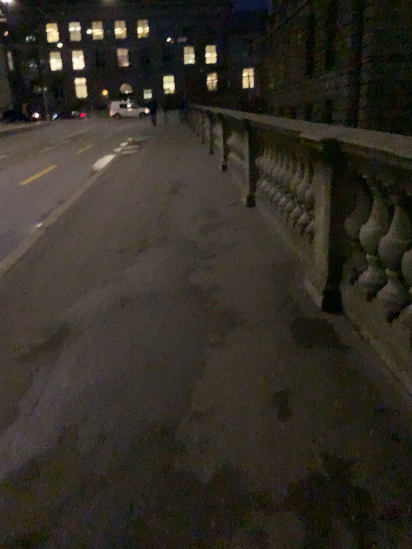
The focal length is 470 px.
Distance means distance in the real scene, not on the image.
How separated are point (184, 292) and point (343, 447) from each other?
185cm

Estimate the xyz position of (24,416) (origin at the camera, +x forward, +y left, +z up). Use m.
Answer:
(2.20, 0.84, -0.66)

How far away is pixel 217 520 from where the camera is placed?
1579 mm

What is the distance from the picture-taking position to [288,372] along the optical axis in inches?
93.7

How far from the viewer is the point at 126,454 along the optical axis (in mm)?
1908

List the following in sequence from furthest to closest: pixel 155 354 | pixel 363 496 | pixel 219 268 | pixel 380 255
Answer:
pixel 219 268, pixel 155 354, pixel 380 255, pixel 363 496

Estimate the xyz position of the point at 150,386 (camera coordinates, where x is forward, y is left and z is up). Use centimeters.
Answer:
(236, 27, -55)

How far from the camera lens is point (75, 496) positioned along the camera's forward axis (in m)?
1.71

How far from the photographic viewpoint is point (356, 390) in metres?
2.17

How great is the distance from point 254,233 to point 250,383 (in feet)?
8.67

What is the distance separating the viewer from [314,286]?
126 inches

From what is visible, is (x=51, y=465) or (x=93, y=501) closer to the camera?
(x=93, y=501)

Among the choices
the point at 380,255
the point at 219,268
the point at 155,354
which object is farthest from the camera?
the point at 219,268

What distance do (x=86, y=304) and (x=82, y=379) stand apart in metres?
1.04

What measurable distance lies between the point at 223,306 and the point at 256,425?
1255 mm

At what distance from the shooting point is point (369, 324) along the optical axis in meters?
2.46

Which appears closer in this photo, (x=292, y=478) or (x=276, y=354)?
(x=292, y=478)

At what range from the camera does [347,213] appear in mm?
2835

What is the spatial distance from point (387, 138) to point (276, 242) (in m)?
2.24

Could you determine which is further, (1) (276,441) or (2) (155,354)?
(2) (155,354)

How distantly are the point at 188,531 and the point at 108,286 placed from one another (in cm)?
239

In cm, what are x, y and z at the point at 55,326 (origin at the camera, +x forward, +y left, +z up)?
(311, 99, -34)

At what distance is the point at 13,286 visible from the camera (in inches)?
154
